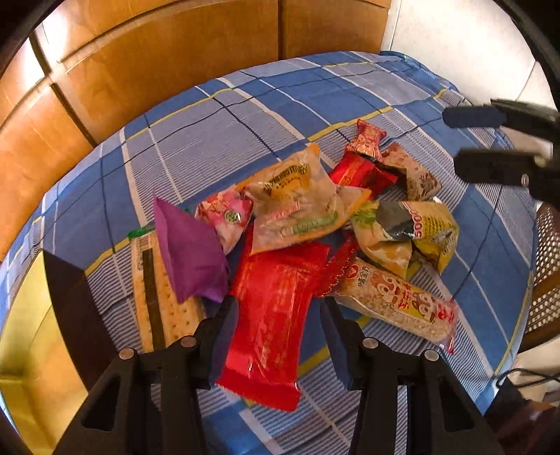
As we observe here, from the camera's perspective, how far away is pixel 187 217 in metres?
0.11

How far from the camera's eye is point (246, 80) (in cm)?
25.5

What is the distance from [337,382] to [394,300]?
0.06 meters

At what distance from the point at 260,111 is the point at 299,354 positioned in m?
0.25

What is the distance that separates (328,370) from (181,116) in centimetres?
30.8

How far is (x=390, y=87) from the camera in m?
0.27

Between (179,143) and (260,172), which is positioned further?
(179,143)

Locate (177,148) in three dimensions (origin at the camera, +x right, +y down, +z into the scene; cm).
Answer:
(-10.7, -10.3, 19.7)

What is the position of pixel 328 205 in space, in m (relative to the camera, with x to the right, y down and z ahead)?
(0.030, -0.023, 0.125)

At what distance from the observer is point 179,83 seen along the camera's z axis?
0.839 ft

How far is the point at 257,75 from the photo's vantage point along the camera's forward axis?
263 mm

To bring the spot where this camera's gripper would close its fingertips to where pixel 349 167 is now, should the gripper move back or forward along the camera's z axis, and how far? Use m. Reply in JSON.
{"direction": "forward", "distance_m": 0.033}

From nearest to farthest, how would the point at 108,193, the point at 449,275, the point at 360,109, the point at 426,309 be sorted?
1. the point at 426,309
2. the point at 449,275
3. the point at 108,193
4. the point at 360,109

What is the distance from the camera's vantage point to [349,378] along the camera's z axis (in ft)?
0.22

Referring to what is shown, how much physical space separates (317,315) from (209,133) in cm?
20.7

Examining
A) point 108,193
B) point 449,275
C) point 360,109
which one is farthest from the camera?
point 360,109

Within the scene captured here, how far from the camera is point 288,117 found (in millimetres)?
214

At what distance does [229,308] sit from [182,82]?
367mm

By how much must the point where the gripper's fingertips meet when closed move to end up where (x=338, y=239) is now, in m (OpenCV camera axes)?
(0.045, -0.038, 0.023)

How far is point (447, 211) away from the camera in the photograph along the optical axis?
13.3 cm

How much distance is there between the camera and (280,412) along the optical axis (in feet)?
0.35

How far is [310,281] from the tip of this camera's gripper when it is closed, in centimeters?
2.3

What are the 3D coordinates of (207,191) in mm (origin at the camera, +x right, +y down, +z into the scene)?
(-61, -45, 174)

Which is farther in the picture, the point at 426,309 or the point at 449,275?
the point at 449,275

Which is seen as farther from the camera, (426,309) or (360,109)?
(360,109)

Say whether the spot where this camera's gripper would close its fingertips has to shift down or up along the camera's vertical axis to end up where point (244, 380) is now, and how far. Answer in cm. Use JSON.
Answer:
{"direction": "down", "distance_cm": 4.4}

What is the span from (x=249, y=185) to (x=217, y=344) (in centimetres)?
11.1
